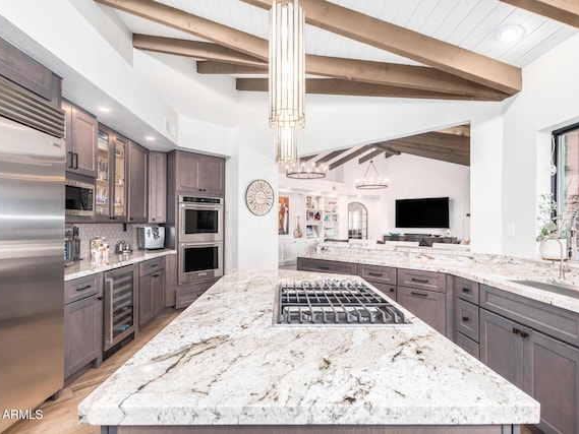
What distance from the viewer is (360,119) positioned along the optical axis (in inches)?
168

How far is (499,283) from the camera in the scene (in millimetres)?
2089

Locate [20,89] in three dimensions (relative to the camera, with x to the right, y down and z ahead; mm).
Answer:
(-1546, -733, 1842)

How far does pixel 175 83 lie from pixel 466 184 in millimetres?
7892

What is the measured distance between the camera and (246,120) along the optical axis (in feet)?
15.9

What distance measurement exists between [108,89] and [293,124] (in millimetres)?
1868

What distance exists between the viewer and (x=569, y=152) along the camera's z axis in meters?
2.55

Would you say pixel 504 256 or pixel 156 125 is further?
pixel 156 125

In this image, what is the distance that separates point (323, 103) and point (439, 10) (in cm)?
243

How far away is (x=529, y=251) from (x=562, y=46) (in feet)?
5.31

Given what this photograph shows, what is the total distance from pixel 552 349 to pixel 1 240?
9.84ft

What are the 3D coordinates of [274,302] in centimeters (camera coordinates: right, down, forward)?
(-7, 40, 149)

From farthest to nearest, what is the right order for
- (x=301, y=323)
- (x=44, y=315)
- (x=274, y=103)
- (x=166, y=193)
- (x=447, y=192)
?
(x=447, y=192)
(x=166, y=193)
(x=44, y=315)
(x=274, y=103)
(x=301, y=323)

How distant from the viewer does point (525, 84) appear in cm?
270

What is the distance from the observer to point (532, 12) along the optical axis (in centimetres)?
189

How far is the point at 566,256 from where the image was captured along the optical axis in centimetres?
221

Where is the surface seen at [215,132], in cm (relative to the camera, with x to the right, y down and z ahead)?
(-107, -123, 458)

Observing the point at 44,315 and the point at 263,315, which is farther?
the point at 44,315

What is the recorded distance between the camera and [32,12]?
1.80 meters

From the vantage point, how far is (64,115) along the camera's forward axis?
86.2 inches

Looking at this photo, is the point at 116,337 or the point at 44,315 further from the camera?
the point at 116,337

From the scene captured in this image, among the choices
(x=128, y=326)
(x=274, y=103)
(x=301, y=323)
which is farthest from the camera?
(x=128, y=326)

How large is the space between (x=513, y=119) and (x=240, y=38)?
2.65m
